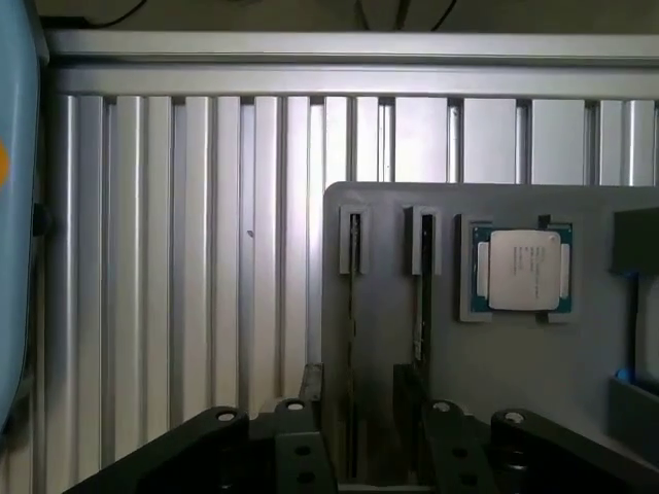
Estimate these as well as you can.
The depth of the spot at pixel (172,292) is 0.238 metres.
The depth of the spot at pixel (26,368) is 0.216 metres.
The depth of the spot at pixel (414,101) is 0.234 metres.
The depth of the spot at pixel (362,280) is 0.226 metres.
The depth of the spot at pixel (370,479) is 0.225 metres.
The depth of the spot at pixel (590,97) is 0.233 metres.
The camera is separated from the spot at pixel (173,390) by 0.237 metres.
